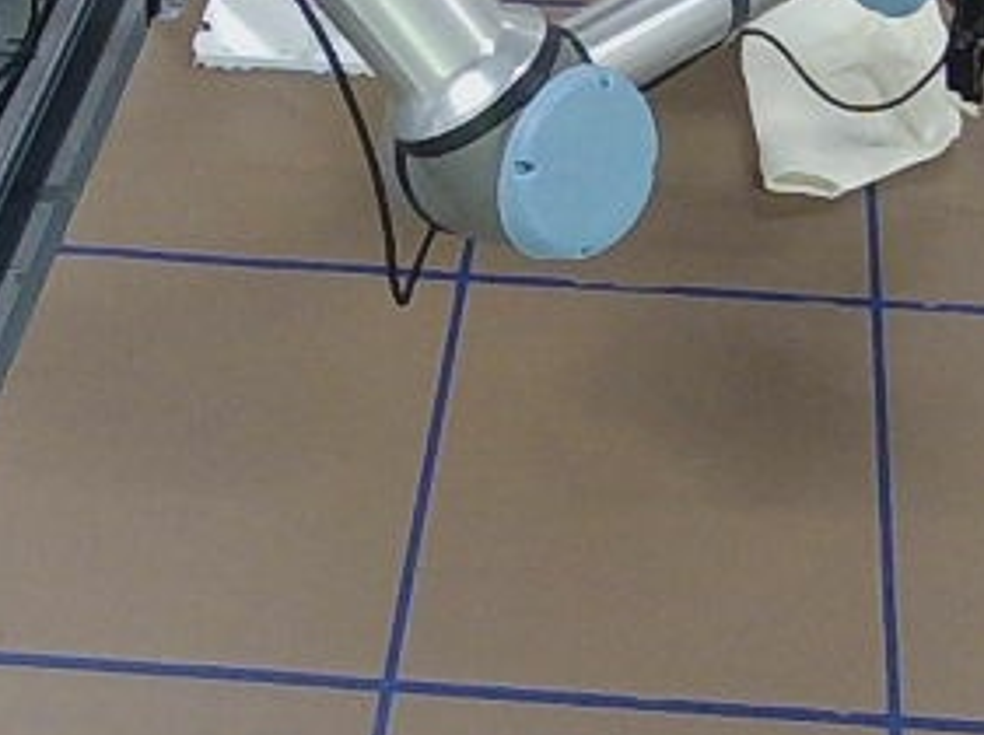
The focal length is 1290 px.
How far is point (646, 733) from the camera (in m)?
1.000
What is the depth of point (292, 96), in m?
1.366
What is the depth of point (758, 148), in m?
1.335
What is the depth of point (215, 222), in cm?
129.5
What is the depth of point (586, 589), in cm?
106.7
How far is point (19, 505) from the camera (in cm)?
111.1
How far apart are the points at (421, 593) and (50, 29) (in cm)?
186.4
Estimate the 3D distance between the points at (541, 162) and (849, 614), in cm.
51.0
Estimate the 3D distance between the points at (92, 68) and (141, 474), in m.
1.754
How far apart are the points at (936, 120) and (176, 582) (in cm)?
85.0
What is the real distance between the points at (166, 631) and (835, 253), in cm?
69.6
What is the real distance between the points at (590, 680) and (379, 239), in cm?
49.4
